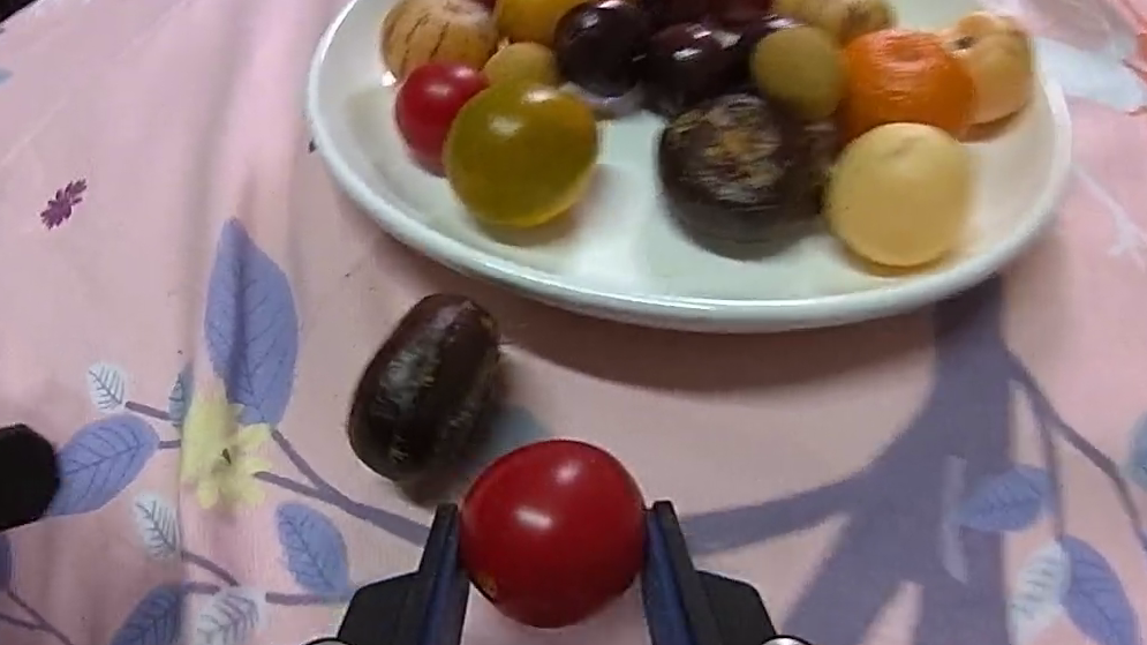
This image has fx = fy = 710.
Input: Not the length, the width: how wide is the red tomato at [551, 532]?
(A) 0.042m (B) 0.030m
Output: B
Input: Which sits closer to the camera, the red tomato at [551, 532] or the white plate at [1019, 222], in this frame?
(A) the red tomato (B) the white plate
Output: A
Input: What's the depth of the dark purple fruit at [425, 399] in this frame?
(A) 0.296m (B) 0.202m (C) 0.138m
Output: C
